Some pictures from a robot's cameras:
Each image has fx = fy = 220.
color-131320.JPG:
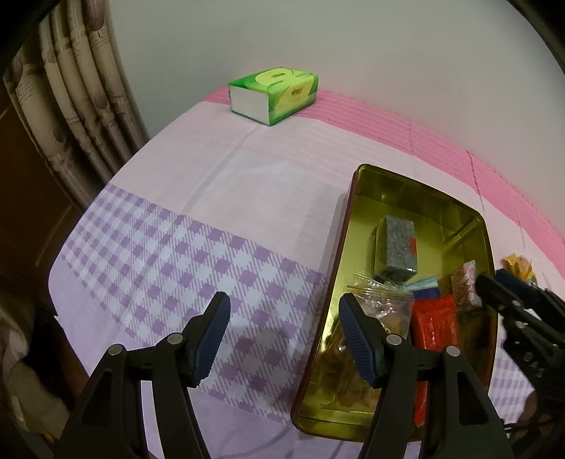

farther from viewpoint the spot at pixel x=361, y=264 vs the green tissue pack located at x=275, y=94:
green tissue pack located at x=275, y=94
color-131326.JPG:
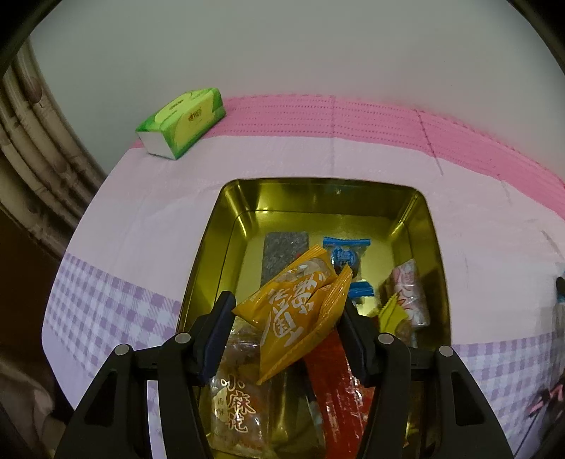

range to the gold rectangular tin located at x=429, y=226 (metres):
0.139
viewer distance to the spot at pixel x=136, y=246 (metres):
0.218
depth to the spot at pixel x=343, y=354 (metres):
0.120
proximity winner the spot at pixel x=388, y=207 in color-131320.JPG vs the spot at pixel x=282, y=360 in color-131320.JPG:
spot at pixel x=282, y=360 in color-131320.JPG
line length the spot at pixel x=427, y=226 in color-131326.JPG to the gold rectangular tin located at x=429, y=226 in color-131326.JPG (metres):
0.002
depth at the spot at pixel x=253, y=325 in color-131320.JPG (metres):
0.165
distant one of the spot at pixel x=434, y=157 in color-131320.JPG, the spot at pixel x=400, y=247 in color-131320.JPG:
spot at pixel x=434, y=157 in color-131320.JPG
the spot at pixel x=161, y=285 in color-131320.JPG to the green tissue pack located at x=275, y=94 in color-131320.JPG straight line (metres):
0.288
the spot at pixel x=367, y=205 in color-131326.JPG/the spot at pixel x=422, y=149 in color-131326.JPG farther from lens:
spot at pixel x=422, y=149 in color-131326.JPG
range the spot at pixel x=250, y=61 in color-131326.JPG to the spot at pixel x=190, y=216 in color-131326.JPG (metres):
0.318
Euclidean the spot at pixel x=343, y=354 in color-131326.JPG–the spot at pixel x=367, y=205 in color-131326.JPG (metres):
0.129
